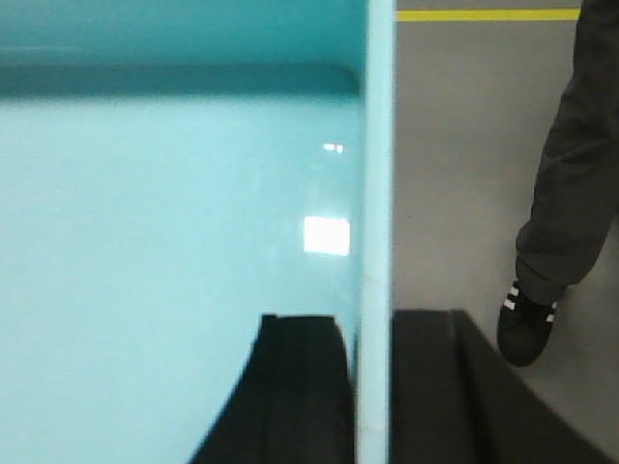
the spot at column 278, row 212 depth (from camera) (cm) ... 21.8
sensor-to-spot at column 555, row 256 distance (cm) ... 118.1
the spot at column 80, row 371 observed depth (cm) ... 20.0
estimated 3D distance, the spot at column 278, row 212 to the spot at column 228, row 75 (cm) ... 5.8
